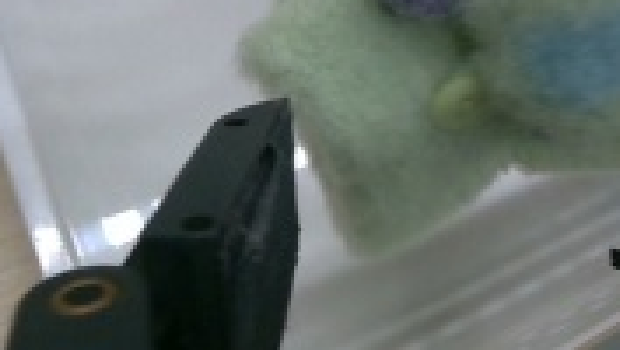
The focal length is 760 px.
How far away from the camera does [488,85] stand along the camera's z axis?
0.123 meters

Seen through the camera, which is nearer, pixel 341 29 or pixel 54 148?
pixel 341 29

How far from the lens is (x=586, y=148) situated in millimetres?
126

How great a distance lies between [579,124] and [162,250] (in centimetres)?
7.7

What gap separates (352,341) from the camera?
22.3 cm

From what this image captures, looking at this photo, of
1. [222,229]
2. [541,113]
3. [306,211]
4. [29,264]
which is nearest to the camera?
[222,229]

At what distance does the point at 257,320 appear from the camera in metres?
0.081

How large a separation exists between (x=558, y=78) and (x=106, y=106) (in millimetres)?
148

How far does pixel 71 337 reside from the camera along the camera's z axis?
6.5 centimetres

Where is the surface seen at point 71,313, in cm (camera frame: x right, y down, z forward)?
(-2.0, 1.1, 6.8)

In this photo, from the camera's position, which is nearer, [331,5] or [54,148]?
[331,5]

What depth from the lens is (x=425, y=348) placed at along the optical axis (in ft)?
0.746

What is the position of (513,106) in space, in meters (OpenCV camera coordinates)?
(0.034, -0.011, 0.122)

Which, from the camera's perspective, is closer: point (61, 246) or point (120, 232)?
point (61, 246)

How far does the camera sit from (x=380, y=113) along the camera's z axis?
126mm

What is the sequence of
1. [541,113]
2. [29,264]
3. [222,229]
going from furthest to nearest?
[29,264] > [541,113] > [222,229]

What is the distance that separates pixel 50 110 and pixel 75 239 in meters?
0.039

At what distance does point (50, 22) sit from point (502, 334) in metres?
0.166

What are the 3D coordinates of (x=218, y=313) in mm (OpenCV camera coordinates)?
(-8, 12, 73)

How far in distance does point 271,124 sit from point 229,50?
0.515 ft

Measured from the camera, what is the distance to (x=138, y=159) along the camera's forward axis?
225mm

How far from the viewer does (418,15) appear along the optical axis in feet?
0.402

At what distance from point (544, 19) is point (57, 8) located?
0.167 meters
